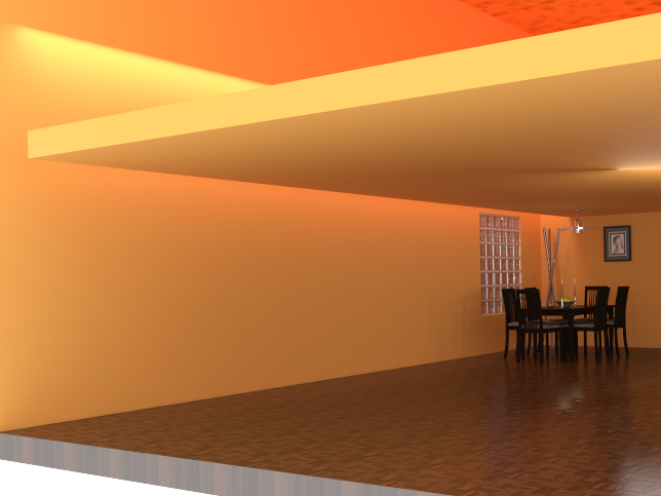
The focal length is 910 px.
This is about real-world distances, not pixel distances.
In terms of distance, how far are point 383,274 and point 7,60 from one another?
4390 millimetres

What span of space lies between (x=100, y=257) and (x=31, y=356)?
2.86 feet

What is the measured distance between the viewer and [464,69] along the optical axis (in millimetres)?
3813

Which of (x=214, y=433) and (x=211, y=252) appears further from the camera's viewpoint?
(x=211, y=252)

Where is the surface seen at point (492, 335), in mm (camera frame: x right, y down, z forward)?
(1991, 1074, 11076)

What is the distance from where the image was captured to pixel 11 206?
20.1 feet

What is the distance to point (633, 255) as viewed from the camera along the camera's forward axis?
449 inches

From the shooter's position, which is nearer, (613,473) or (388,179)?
(613,473)

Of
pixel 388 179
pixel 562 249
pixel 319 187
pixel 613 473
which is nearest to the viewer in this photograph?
pixel 613 473

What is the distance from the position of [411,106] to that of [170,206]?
11.2ft

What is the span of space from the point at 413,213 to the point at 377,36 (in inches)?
73.9

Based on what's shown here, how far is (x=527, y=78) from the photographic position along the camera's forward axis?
3.63 m

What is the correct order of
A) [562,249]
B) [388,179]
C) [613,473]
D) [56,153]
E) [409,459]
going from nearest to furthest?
[613,473], [409,459], [56,153], [388,179], [562,249]

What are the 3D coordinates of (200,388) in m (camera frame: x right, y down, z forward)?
(-1.03, 1.13, 7.33)

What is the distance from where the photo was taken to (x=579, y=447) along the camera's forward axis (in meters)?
4.79

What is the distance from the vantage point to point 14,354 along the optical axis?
6.09 m

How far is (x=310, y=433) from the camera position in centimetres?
551

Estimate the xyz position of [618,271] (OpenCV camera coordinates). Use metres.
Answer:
(3.72, 0.30, 11.52)

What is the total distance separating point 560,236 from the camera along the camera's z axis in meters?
12.0

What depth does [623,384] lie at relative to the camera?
24.6 ft

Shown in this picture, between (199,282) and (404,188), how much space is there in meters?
1.93

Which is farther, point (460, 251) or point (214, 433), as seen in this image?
point (460, 251)

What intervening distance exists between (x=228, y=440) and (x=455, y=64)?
2.70 meters
